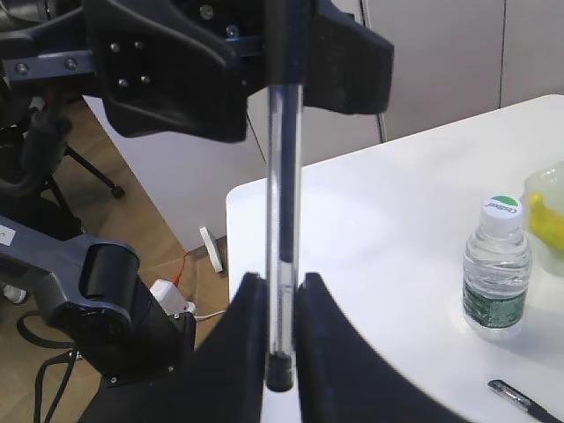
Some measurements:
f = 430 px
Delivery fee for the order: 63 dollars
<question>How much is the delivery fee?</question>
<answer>63 dollars</answer>
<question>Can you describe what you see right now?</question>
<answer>A black robotic gripper is in front of a white table that has a clear plastic bottle, a bowl with something yellow in it and a dark pen-like object, with another dark robot arm and a brown floor to the left.</answer>
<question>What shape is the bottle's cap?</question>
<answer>Round, like a short cylinder</answer>
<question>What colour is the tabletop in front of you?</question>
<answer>White</answer>
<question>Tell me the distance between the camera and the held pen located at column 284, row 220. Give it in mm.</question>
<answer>approx. 112 millimeters</answer>
